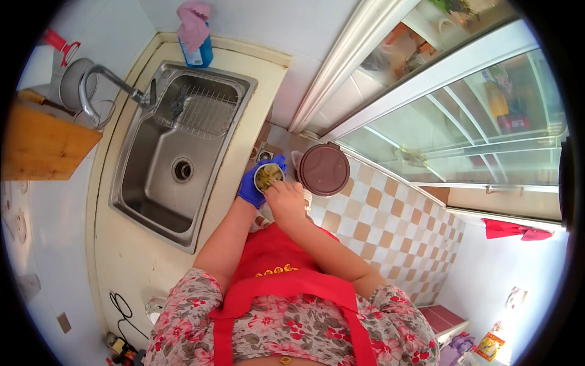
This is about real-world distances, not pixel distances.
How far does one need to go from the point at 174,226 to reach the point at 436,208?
221.8 centimetres

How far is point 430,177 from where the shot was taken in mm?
1484

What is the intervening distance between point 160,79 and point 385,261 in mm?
1969

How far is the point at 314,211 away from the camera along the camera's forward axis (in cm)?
136.1

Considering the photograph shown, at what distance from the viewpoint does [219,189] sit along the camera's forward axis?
54.7 cm

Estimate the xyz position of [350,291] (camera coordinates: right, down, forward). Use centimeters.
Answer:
(10.0, 16.8, 25.0)

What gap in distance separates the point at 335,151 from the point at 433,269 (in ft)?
6.389

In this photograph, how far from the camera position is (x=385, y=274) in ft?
4.647

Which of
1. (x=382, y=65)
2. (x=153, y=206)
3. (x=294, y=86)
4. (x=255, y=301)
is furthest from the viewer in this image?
(x=294, y=86)

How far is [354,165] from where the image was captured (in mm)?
1439

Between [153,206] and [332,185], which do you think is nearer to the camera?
[153,206]

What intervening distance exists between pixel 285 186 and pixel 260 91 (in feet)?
1.153

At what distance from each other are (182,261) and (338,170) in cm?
90.9

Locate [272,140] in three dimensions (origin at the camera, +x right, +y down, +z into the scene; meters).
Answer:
(-0.106, -0.322, 1.341)

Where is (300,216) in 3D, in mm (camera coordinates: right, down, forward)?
(27, 66, 384)

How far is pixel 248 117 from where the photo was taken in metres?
0.555

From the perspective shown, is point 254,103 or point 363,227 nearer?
point 254,103

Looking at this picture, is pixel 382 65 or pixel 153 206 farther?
pixel 153 206

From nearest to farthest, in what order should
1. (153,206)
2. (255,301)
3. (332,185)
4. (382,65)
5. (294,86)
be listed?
(255,301) < (382,65) < (153,206) < (294,86) < (332,185)

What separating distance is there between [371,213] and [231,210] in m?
1.282

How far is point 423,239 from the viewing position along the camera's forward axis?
151.1 centimetres

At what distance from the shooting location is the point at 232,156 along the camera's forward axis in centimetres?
55.0

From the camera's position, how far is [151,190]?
686 mm
